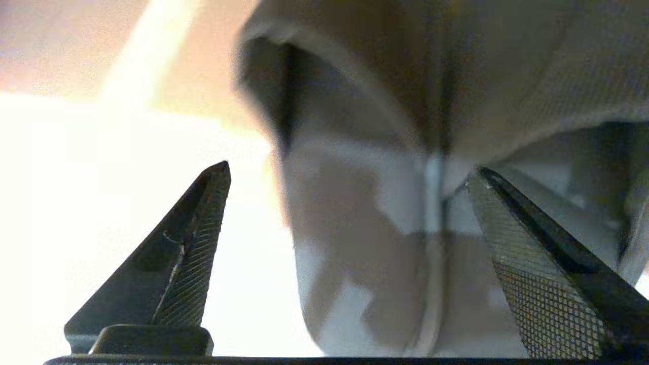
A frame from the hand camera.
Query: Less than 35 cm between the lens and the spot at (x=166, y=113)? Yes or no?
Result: Yes.
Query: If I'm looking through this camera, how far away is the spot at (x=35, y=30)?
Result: Depth: 28.9 cm.
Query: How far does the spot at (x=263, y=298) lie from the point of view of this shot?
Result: It's 26.6 cm away.
